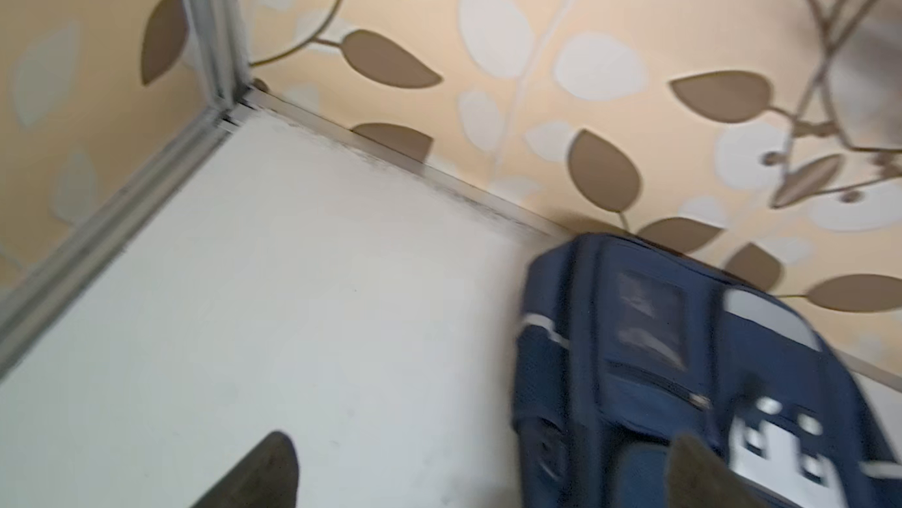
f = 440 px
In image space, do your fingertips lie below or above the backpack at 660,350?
Below
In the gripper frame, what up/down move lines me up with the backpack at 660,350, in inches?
Down by 7.5 in
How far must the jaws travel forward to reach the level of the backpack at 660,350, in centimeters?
~22.9 cm
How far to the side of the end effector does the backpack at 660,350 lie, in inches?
Right by 6.2 in
